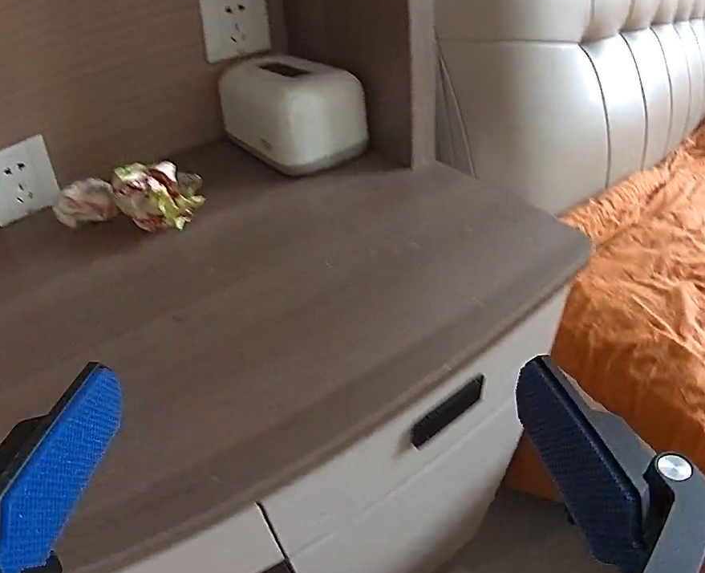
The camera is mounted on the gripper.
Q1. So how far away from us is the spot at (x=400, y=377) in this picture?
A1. about 294 mm

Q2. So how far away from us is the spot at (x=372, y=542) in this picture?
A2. about 463 mm

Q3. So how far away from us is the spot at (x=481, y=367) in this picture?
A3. about 383 mm

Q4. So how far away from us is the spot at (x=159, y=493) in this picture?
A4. about 233 mm

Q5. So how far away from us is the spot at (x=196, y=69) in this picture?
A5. about 523 mm

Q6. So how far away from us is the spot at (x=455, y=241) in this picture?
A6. about 398 mm

